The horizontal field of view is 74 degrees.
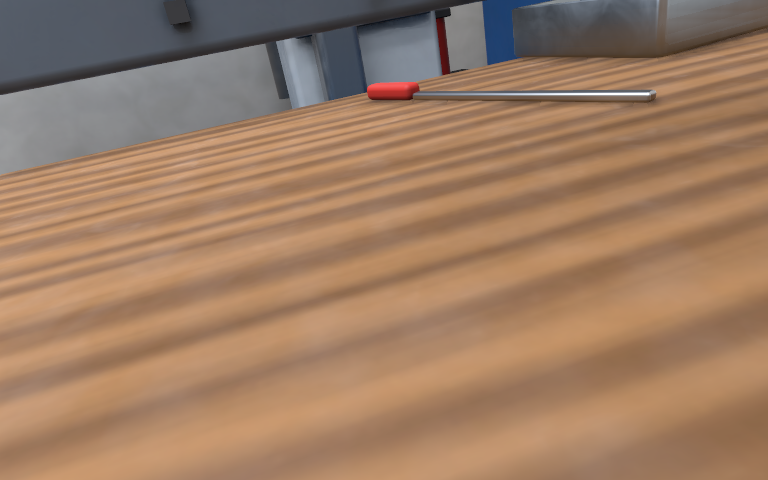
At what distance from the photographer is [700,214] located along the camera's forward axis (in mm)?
253

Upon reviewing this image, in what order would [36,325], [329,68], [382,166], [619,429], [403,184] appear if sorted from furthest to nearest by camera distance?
[329,68]
[382,166]
[403,184]
[36,325]
[619,429]

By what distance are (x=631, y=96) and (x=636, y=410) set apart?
400 millimetres

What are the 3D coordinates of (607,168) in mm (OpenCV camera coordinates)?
(147, -47, 332)

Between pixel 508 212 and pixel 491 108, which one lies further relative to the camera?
pixel 491 108

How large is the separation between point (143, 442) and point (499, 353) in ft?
0.42

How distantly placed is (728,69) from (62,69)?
85.3cm

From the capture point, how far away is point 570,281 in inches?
8.60

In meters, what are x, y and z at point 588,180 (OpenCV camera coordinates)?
(0.129, -0.038, 0.319)

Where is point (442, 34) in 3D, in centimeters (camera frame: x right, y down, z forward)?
(36.9, -129.5, 318.7)

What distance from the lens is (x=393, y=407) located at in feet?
0.55

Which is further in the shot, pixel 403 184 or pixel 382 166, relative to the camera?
pixel 382 166

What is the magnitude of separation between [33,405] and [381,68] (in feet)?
9.06

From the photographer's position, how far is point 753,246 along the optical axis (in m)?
0.22

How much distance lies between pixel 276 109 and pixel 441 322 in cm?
558.7

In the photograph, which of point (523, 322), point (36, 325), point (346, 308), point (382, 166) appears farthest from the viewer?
point (382, 166)

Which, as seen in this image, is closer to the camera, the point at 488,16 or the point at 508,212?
the point at 508,212

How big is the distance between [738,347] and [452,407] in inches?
3.78

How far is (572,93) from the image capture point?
20.19 inches

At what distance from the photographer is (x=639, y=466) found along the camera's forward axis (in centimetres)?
13.3

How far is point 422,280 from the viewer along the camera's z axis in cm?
24.1

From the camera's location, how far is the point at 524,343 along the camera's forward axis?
18.6 centimetres

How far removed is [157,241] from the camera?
13.93 inches
